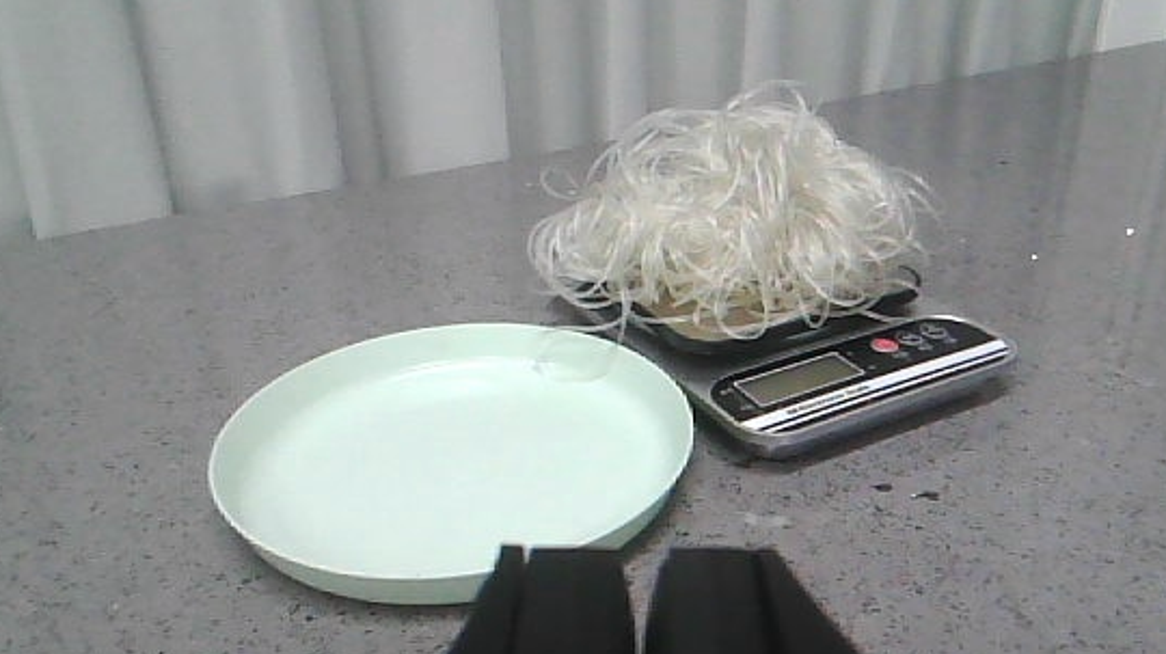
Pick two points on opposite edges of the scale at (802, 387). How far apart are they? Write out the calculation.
Physical size ≈ 14.7 cm
Edges: (684, 391), (1013, 358)
Apparent size = √((1013 − 684)² + (391 − 358)²) = 331 px
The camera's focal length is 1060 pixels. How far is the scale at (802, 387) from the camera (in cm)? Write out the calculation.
Distance from the camera = focal length × physical size / apparent size = 1060 × 14.7 / 331 = 47.1 cm
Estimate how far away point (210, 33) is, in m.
0.691
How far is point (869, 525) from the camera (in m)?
0.390
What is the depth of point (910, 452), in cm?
43.3
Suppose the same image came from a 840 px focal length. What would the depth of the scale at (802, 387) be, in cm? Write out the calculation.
Distance from the camera = focal length × physical size / apparent size = 840 × 14.7 / 331 = 37.3 cm
